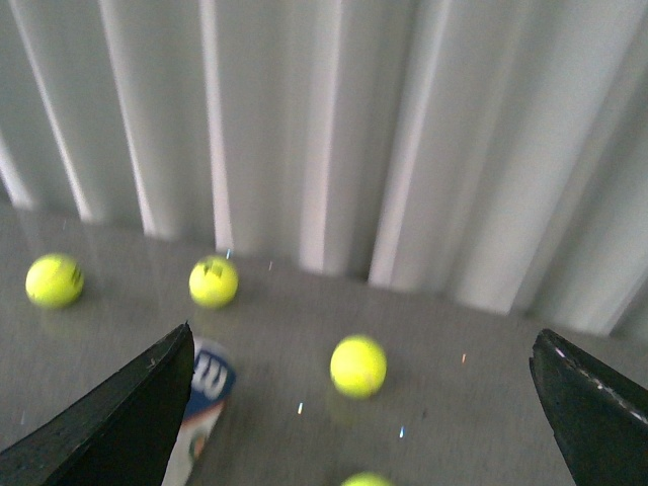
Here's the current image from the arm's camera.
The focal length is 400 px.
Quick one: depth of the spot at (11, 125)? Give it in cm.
About 66.9 cm from the camera.
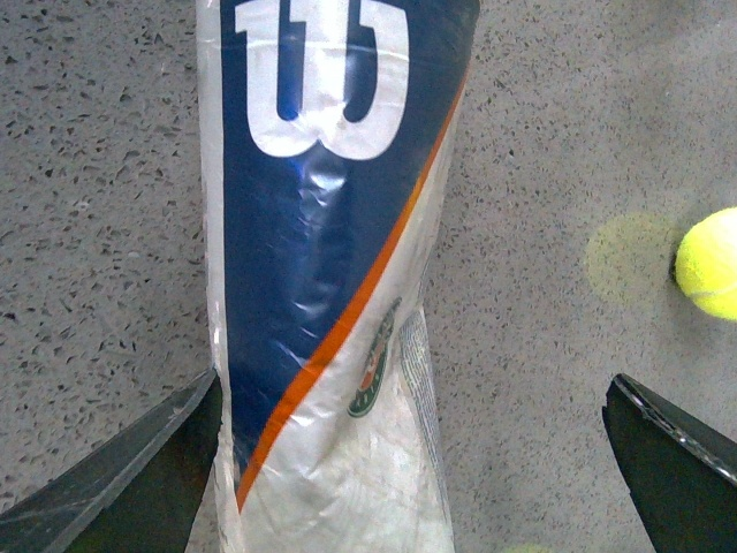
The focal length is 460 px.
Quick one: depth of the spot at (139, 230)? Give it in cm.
About 13.7 cm from the camera.
